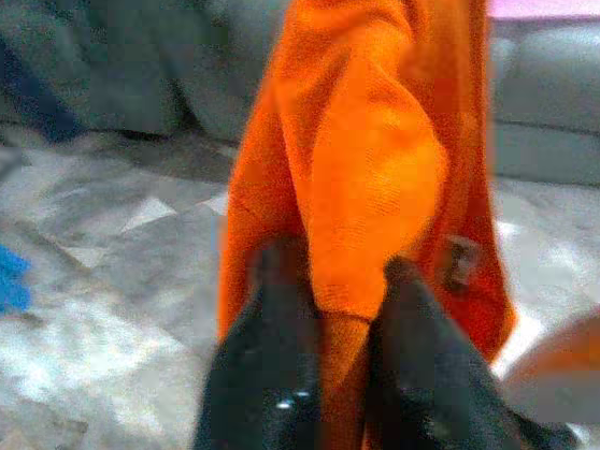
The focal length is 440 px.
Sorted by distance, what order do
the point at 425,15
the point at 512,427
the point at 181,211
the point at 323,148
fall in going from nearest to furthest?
the point at 512,427 < the point at 323,148 < the point at 425,15 < the point at 181,211

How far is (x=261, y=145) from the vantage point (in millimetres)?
96

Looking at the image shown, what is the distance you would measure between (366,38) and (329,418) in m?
0.071

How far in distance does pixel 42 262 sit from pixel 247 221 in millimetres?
1098

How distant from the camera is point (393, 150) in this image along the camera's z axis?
0.262 feet

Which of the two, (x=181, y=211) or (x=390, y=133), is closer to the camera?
(x=390, y=133)

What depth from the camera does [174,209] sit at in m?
1.090

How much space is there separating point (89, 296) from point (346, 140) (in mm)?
1011

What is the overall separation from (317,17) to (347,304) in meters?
0.064

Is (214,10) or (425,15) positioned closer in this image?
(425,15)

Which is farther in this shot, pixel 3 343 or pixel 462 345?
pixel 3 343

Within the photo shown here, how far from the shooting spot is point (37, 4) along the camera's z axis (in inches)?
36.46

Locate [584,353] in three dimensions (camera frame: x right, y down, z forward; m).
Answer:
(0.201, 0.091, 0.301)

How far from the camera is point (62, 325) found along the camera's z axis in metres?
0.912

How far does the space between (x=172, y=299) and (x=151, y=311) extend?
0.169 feet

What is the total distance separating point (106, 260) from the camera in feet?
3.305

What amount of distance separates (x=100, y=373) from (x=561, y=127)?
1053 millimetres

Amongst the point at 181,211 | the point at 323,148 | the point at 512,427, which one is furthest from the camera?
the point at 181,211

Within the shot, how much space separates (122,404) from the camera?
31.87 inches

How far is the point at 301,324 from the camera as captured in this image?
6.0cm

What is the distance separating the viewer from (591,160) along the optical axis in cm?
93.1

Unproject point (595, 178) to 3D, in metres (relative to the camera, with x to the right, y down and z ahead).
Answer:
(0.668, -0.105, 0.972)

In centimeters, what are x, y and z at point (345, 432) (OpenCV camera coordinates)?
(0.7, 3.0, 6.2)
